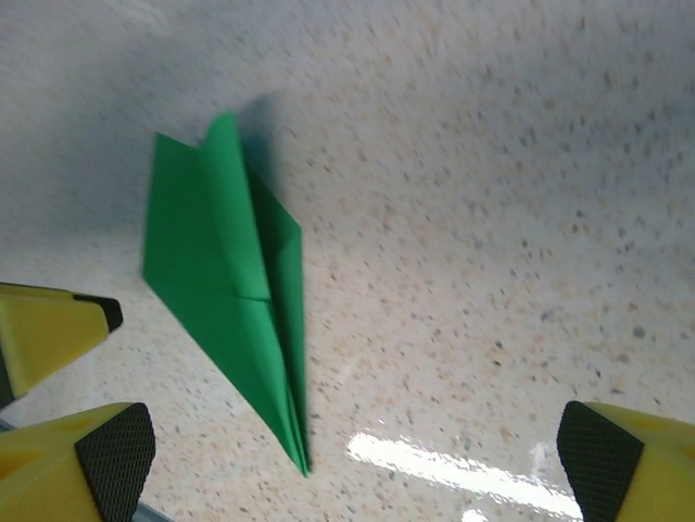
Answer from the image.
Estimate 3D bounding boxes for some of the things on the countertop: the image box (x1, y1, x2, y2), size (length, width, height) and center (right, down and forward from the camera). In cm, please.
green paper airplane: [143, 114, 309, 475]; [18.6, 5.7, 4.8]; [-5.9, 1.6, 21.9] cm

